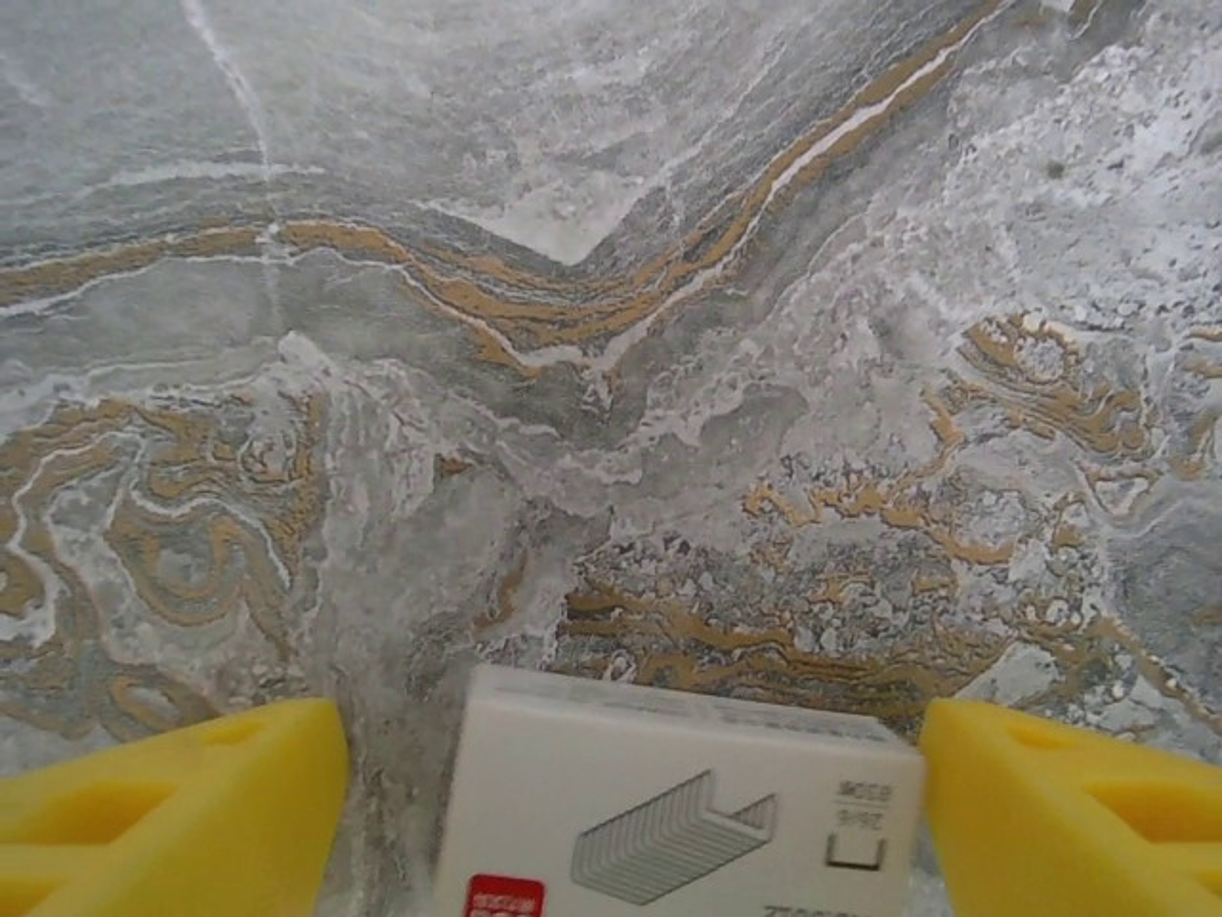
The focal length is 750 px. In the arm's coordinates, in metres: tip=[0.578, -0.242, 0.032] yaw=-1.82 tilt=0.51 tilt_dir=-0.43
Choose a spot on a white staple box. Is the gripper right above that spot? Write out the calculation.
White staple box: pixel (678, 805)
Spot straight below the gripper: (630, 741)
Error right in the picture ≈ 0.004 m
Error up in the picture ≈ -0.004 m
Picture right, in the arm's axes = (cos(yaw), sin(yaw)) = (cos(-1.82), sin(-1.82)) = (-0.247, -0.969)
Picture up, in the arm's axes = (-sin(yaw), cos(yaw)) = (0.969, -0.247)
Move = error right × picture right + error up × picture up = 0.004 × (-0.247, -0.969) + (-0.004) × (0.969, -0.247) = (-0.005, -0.003) m
New position = tip + move = (0.578, -0.242) + (-0.005, -0.003) = (0.573, -0.245) m
Length of the move = √((-0.005)² + (-0.003)²) = 0.006 m
Lined up (within 0.02 m)? 0.006 < 0.02, so yes
